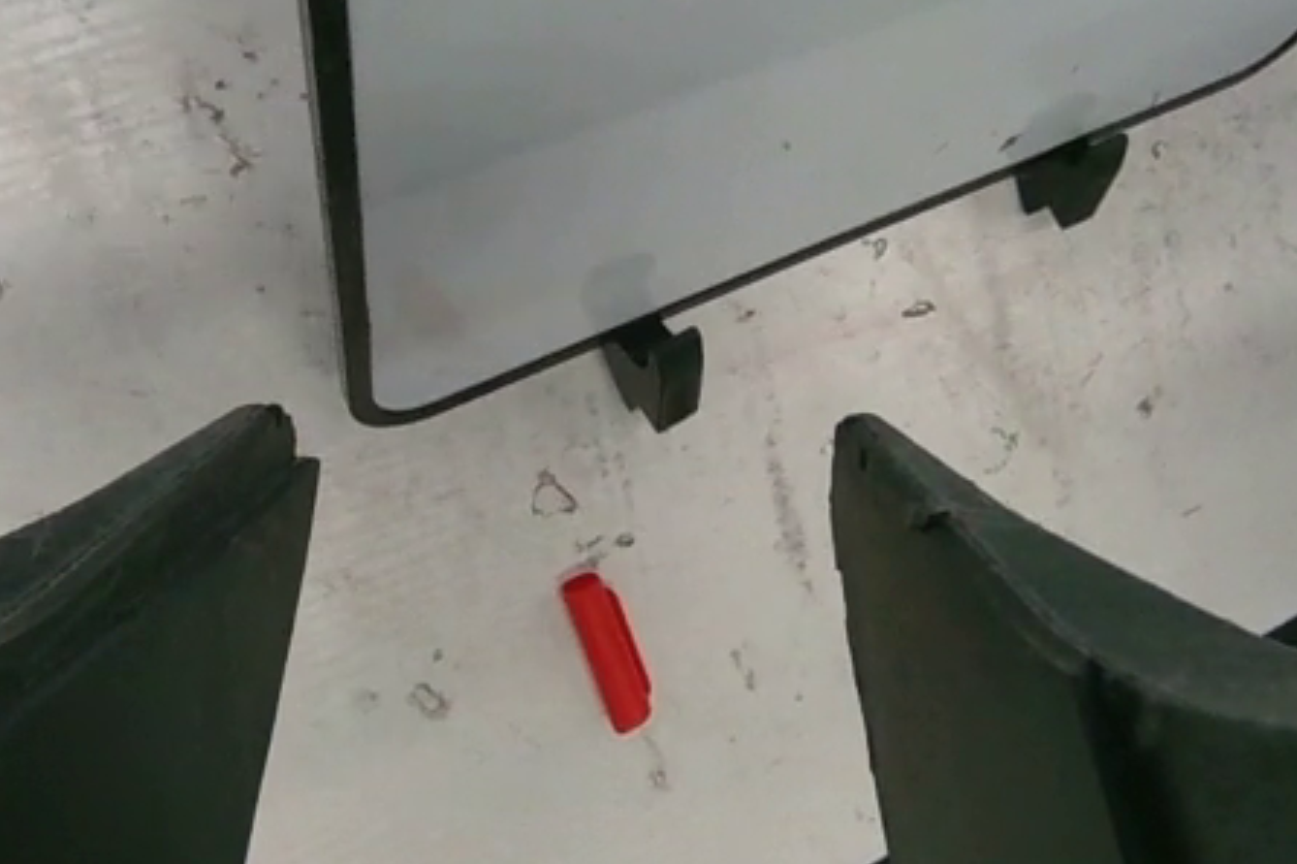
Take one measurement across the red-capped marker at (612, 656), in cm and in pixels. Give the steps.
Real span ≈ 4.4 cm
Opposite edges: (581, 571), (639, 726)
Span in the image = √((639 - 581)² + (726 - 571)²) = 165 px
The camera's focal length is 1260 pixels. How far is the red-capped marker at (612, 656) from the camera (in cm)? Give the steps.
Distance from the camera = focal length · real span / span in the image = 1260 · 4.4 / 165 = 33.6 cm
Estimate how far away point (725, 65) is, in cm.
23.0
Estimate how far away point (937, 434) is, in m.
0.372
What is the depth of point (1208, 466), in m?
0.415
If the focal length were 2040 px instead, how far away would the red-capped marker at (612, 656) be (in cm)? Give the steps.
Distance from the camera = focal length · real span / span in the image = 2040 · 4.4 / 165 = 54.4 cm
